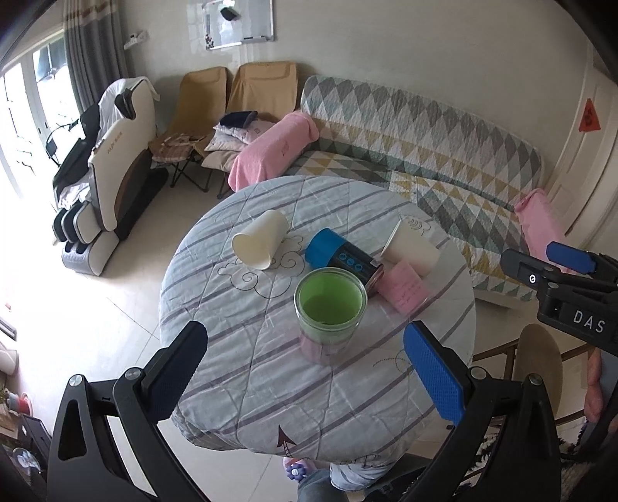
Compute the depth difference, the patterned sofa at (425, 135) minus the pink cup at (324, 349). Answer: 82.2 cm.
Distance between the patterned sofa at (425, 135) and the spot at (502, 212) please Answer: 64.4 cm.
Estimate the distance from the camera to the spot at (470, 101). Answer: 94.5 cm.
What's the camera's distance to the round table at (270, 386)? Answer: 27.3 cm.
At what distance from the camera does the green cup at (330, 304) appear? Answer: 24.8 cm.
